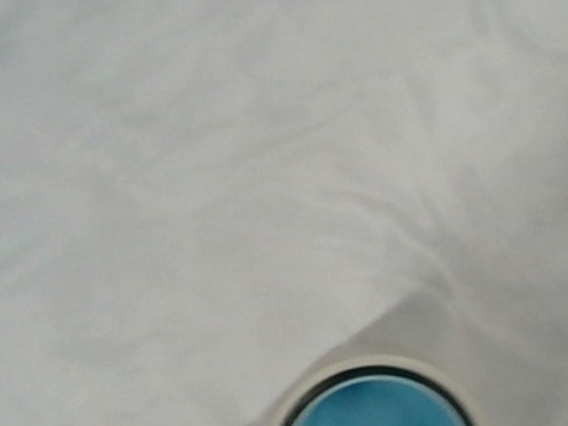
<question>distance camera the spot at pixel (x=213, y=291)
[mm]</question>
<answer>350 millimetres</answer>
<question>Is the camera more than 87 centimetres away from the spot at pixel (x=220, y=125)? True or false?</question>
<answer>false</answer>
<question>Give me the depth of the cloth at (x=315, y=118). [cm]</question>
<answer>34.8 centimetres</answer>
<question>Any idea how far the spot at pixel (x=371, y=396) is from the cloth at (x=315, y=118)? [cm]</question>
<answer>14.2 centimetres</answer>
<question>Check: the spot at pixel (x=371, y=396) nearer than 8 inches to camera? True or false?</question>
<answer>false</answer>
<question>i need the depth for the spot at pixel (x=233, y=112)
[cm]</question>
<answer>35.1 centimetres</answer>
